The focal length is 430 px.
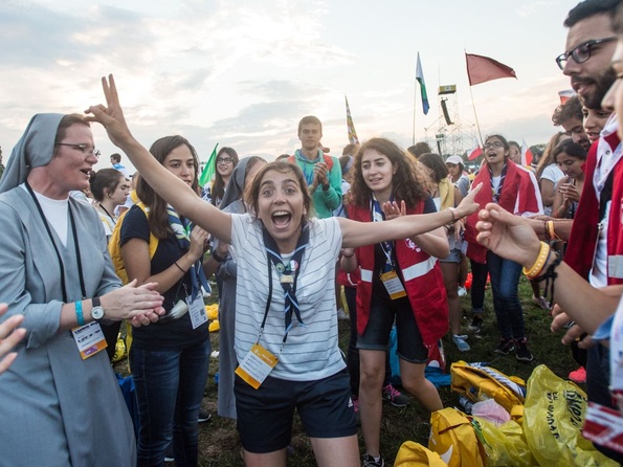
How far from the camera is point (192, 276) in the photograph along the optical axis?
2956 millimetres

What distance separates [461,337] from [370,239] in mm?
3591

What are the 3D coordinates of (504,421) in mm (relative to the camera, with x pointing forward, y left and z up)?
(3328, -1486, -1449)

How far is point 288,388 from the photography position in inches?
89.7

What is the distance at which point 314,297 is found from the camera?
2350 millimetres

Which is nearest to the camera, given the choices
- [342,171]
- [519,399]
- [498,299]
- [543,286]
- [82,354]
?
[543,286]

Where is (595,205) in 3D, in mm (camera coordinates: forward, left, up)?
(1974, -1301, 127)

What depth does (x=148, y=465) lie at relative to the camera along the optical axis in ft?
9.20

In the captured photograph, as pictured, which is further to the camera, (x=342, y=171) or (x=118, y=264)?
(x=342, y=171)

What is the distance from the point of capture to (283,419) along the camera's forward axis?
2.32 metres

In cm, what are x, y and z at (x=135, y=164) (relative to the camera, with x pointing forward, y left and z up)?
(236, 95, 37)

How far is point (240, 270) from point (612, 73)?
79.7 inches

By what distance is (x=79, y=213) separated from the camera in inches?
94.5

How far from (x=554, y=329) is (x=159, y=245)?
88.2 inches

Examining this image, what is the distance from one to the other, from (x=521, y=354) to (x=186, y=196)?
14.0 ft

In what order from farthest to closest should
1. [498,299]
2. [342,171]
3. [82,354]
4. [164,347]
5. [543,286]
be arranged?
1. [342,171]
2. [498,299]
3. [164,347]
4. [82,354]
5. [543,286]

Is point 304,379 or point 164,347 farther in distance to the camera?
point 164,347

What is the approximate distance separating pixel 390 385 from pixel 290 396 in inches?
93.4

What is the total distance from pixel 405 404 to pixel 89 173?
3.41 metres

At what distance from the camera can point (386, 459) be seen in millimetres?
3442

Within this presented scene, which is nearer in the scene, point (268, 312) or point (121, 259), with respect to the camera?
point (268, 312)

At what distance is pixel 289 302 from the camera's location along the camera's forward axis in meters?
2.29

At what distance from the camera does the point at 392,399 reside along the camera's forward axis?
424 centimetres
